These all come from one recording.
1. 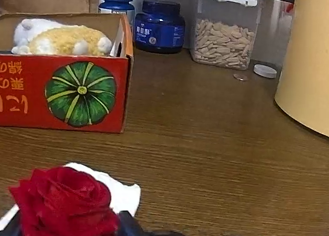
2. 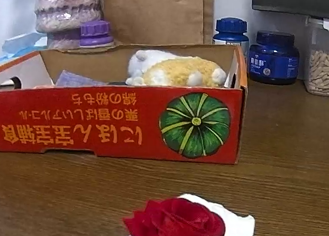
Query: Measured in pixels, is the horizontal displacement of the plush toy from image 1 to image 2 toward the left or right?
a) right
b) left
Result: a) right
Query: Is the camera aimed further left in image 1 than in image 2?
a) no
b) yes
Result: a) no
